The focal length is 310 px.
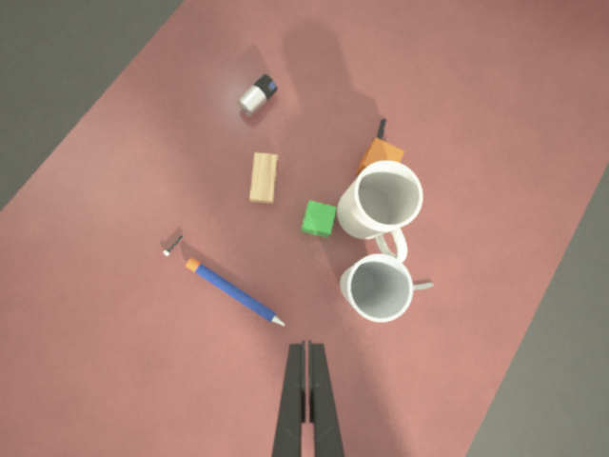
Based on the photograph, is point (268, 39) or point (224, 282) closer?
point (224, 282)

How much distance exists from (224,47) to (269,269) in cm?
30.6

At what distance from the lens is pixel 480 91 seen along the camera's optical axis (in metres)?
0.45

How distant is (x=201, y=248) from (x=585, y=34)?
64.6 centimetres

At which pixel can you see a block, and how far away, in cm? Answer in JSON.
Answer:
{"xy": [264, 178], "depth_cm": 38.9}

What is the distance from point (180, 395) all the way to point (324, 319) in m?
0.19

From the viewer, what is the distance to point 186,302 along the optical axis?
37.4 cm

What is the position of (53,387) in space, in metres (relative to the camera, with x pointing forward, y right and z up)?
(0.350, -0.278, -0.176)

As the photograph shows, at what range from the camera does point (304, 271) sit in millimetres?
391

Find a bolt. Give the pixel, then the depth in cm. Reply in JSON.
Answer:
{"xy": [172, 246], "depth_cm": 37.7}

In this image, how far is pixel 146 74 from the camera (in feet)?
1.35

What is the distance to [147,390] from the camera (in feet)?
1.17

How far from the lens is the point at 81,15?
4.056 ft

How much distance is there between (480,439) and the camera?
3.711ft

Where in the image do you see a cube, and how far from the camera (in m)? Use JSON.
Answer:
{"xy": [319, 219], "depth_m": 0.368}

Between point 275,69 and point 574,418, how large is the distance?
5.176ft

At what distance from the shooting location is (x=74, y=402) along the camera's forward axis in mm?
349

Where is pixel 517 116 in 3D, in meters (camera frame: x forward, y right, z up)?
(0.449, 0.303, 0.159)

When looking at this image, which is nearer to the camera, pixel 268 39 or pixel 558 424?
pixel 268 39

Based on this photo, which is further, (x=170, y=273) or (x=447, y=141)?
(x=447, y=141)

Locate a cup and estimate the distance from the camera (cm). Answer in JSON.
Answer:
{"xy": [378, 288], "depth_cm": 38.1}

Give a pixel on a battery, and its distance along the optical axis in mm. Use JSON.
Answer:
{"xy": [257, 95], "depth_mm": 393}

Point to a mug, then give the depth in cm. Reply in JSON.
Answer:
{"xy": [383, 204], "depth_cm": 40.9}
